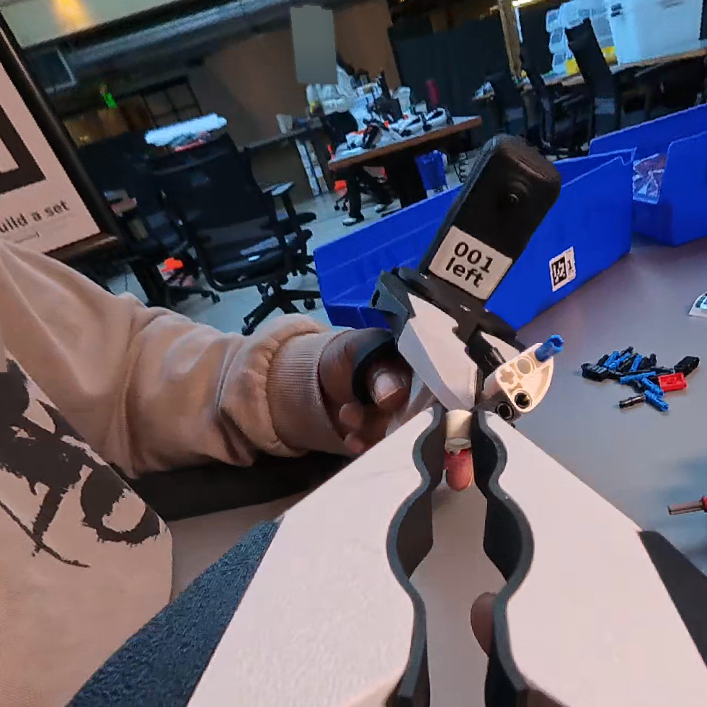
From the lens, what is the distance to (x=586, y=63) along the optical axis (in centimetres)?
336.5

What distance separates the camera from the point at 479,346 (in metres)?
0.27

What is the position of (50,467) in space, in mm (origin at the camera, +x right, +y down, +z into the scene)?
(-149, 63, 327)

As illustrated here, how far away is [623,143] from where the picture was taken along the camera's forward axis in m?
0.76

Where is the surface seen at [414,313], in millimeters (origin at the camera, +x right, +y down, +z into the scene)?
(29, -15, 257)

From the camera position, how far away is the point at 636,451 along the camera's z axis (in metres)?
0.31

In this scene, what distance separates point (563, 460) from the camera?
1.065 feet

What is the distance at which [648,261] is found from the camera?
1.954ft

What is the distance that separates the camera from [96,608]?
291 millimetres

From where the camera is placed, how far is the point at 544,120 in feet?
15.38

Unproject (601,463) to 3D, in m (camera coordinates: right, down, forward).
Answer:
(0.144, 0.063, 0.308)

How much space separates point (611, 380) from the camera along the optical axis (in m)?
0.39
